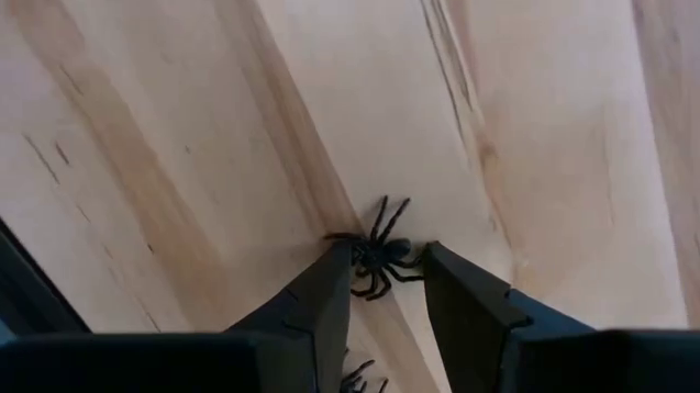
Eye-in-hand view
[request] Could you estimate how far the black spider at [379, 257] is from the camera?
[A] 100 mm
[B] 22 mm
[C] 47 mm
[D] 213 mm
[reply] [A] 100 mm
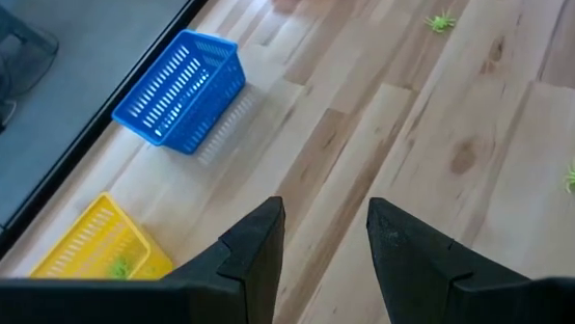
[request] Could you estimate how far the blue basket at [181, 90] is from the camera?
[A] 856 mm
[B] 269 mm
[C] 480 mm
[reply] [C] 480 mm
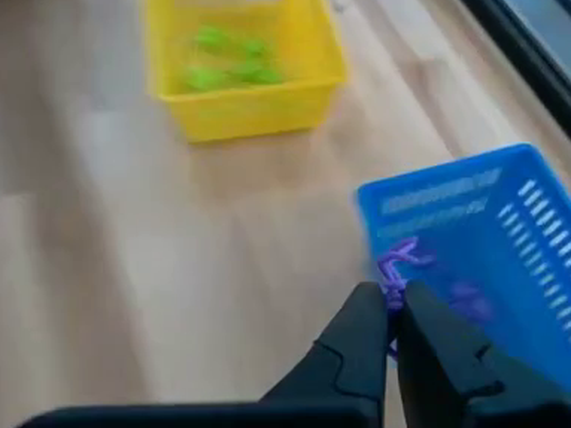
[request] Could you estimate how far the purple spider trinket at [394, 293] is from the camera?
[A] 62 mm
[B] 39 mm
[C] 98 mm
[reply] [C] 98 mm
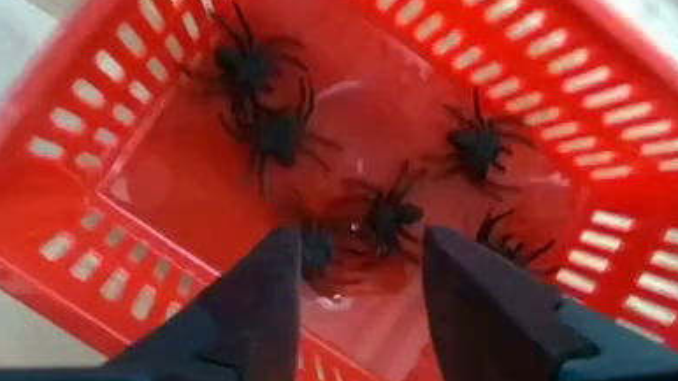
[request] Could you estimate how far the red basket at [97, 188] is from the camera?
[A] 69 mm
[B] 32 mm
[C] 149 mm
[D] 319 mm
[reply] [C] 149 mm
